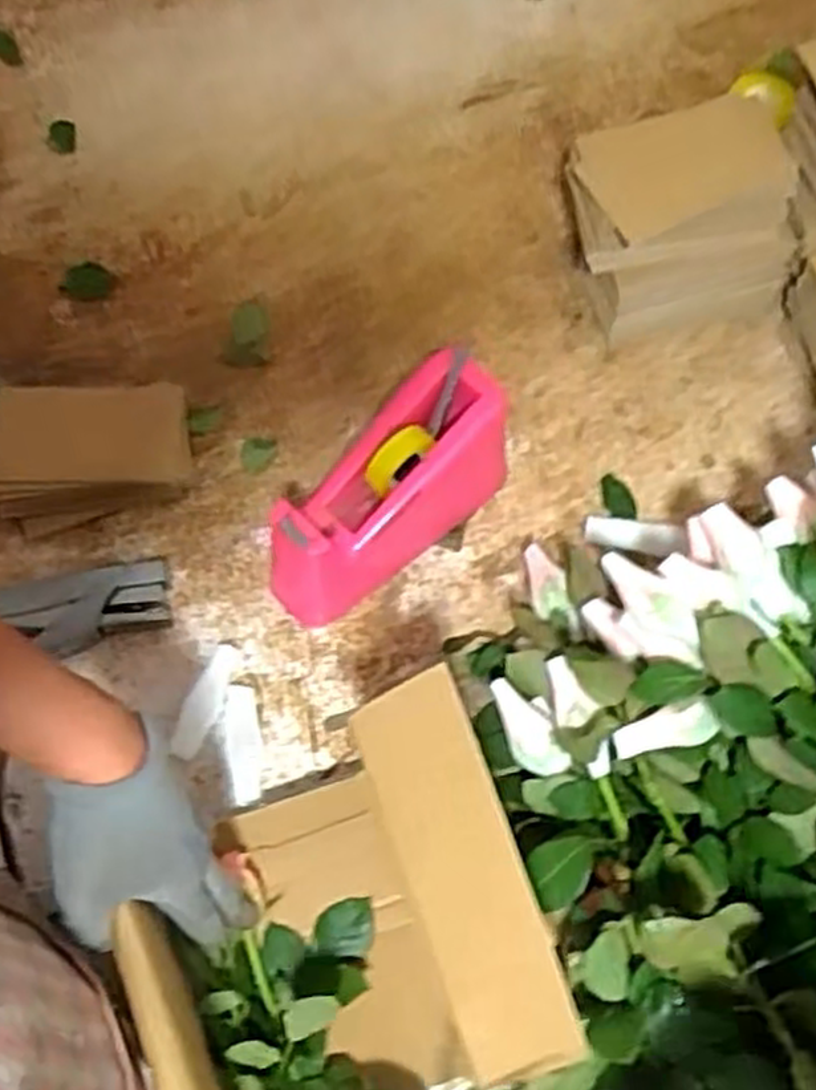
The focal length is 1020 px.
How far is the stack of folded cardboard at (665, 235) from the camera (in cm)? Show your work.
Endpoints: (576, 235), (796, 181)
Physical size ≈ 17.0 cm
Size in the image = √((796 - 576)² + (235 - 181)²) = 227 px
Distance from the camera = focal length · physical size / size in the image = 1020 · 17.0 / 227 = 76.4 cm
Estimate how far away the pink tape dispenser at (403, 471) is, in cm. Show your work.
Endpoints: (277, 602), (501, 388)
Physical size ≈ 22.6 cm
Size in the image = √((501 - 277)² + (602 - 388)²) = 310 px
Distance from the camera = focal length · physical size / size in the image = 1020 · 22.6 / 310 = 74.4 cm
